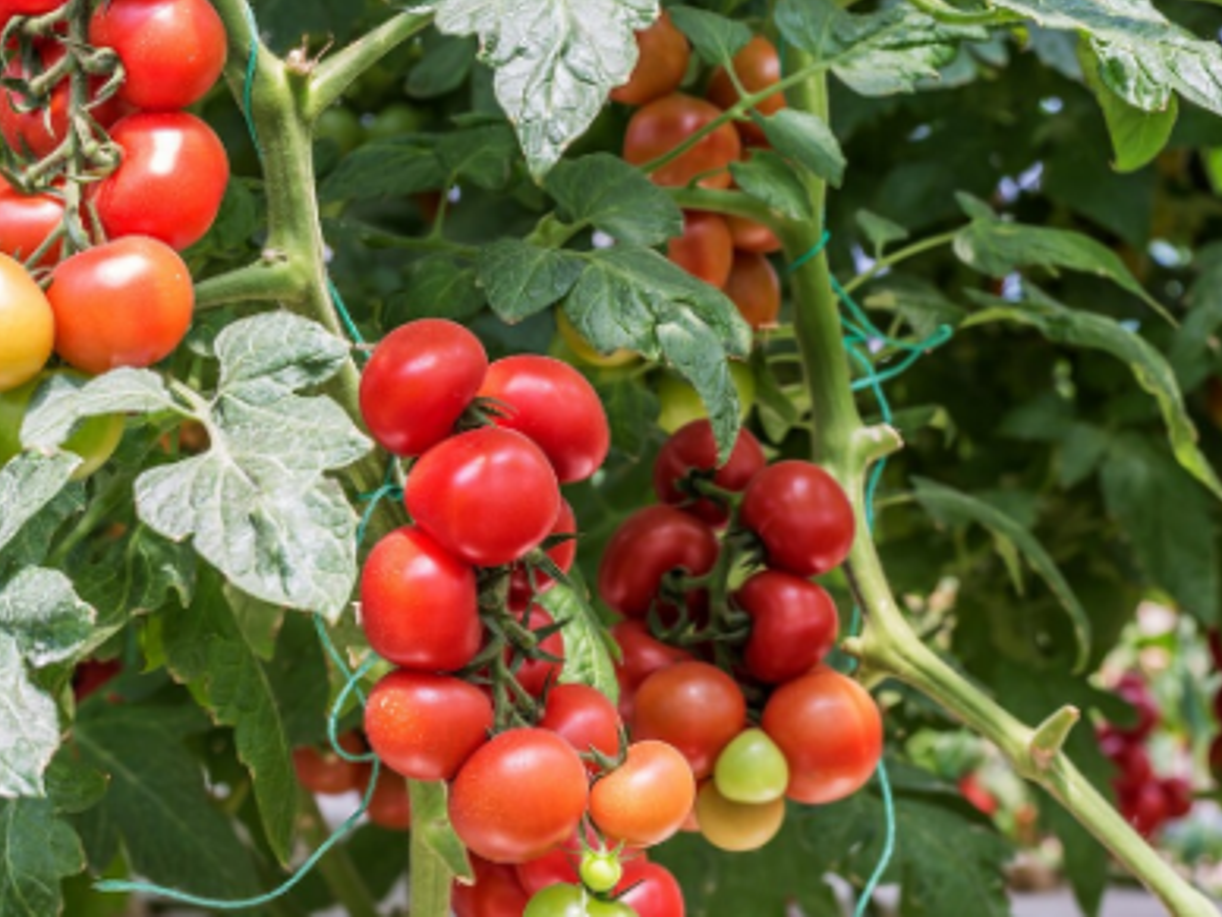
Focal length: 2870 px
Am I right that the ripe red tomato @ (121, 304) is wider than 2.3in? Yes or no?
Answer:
No
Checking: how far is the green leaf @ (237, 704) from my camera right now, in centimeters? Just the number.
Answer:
89.9
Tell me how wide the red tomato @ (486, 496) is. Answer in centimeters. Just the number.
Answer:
3.7
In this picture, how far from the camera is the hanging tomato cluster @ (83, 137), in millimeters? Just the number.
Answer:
778
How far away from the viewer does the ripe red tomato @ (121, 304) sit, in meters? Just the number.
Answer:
0.751
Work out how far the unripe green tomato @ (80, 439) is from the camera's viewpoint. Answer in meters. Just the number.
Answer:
0.777
